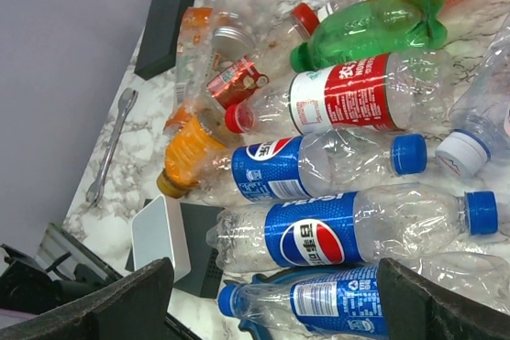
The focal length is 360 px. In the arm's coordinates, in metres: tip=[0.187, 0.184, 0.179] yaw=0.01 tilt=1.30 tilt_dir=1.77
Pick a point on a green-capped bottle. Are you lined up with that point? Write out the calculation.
Green-capped bottle: at (371, 28)
Going straight down, the gripper lands at: (406, 307)
Error right in the image ~ 0.021 m, ignoring height (the point only appears left of the landing spot because of the viewpoint)
Error up in the image ~ 0.217 m
Image right, in the arm's axes = (cos(yaw), sin(yaw)) = (cos(0.01), sin(0.01)) = (1.000, 0.010)
Image up, in the arm's axes = (-sin(yaw), cos(yaw)) = (-0.010, 1.000)
Move = error right * image right + error up * image up = 0.021 * (1.000, 0.010) + 0.217 * (-0.010, 1.000) = (0.019, 0.217) m
Goal = tip + move = (0.187, 0.184) + (0.019, 0.217) = (0.206, 0.401) m
Length of the move = sqrt(0.019**2 + 0.217**2) = 0.218 m
Lined up (within 0.02 m)? 0.218 >= 0.02, so no
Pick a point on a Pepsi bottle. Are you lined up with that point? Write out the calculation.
Pepsi bottle: at (404, 221)
Going straight down, the gripper lands at: (406, 307)
Error right in the image ~ 0.019 m
Error up in the image ~ 0.054 m
Image right, in the arm's axes = (cos(yaw), sin(yaw)) = (cos(0.01), sin(0.01)) = (1.000, 0.010)
Image up, in the arm's axes = (-sin(yaw), cos(yaw)) = (-0.010, 1.000)
Move = error right * image right + error up * image up = 0.019 * (1.000, 0.010) + 0.054 * (-0.010, 1.000) = (0.018, 0.054) m
Goal = tip + move = (0.187, 0.184) + (0.018, 0.054) = (0.205, 0.238) m
Length of the move = sqrt(0.018**2 + 0.054**2) = 0.057 m
Lined up (within 0.02 m)? 0.057 >= 0.02, so no
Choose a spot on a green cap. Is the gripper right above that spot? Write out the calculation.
Green cap: at (299, 56)
Going straight down, the gripper lands at: (406, 307)
Error right in the image ~ -0.066 m
Error up in the image ~ 0.262 m
Image right, in the arm's axes = (cos(yaw), sin(yaw)) = (cos(0.01), sin(0.01)) = (1.000, 0.010)
Image up, in the arm's axes = (-sin(yaw), cos(yaw)) = (-0.010, 1.000)
Move = error right * image right + error up * image up = -0.066 * (1.000, 0.010) + 0.262 * (-0.010, 1.000) = (-0.069, 0.261) m
Goal = tip + move = (0.187, 0.184) + (-0.069, 0.261) = (0.118, 0.445) m
Length of the move = sqrt((-0.069)**2 + 0.261**2) = 0.270 m
Lined up (within 0.02 m)? 0.270 >= 0.02, so no
